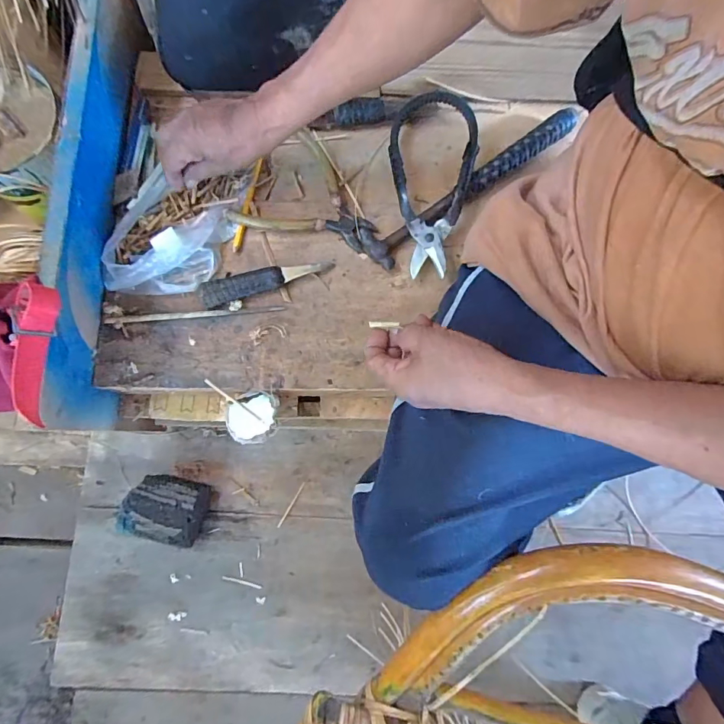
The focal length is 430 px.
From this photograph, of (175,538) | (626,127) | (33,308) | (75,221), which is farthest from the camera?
(175,538)

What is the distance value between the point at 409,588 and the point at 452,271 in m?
0.317

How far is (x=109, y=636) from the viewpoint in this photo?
25.79 inches

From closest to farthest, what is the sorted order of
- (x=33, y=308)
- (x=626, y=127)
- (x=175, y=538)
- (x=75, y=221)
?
(x=626, y=127)
(x=33, y=308)
(x=75, y=221)
(x=175, y=538)

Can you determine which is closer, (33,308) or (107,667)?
(33,308)

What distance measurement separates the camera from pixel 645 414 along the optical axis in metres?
0.272

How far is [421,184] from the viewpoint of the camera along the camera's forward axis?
50.9 centimetres

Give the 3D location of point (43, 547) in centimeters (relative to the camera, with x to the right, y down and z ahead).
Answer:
(-52.2, 30.0, 69.2)

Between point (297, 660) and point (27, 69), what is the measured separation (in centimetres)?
92.4

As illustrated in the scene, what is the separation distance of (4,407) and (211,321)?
218 mm

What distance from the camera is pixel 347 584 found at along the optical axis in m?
0.691

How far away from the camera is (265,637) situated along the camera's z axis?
66.8 centimetres

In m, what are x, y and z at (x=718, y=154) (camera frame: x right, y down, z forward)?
(0.162, -0.096, 0.202)

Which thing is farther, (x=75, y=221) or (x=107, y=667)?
(x=107, y=667)

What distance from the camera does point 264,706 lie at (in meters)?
0.651

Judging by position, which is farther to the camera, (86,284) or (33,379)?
(86,284)

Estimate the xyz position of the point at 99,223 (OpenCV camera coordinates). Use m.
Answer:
(-0.269, -0.143, 0.417)

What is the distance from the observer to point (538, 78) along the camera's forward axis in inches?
20.53

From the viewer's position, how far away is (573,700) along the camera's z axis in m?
0.678

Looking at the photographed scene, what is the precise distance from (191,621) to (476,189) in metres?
0.730

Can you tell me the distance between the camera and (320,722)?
427 millimetres

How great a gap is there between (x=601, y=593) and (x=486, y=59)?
0.554 metres

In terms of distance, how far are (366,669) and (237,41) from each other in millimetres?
837
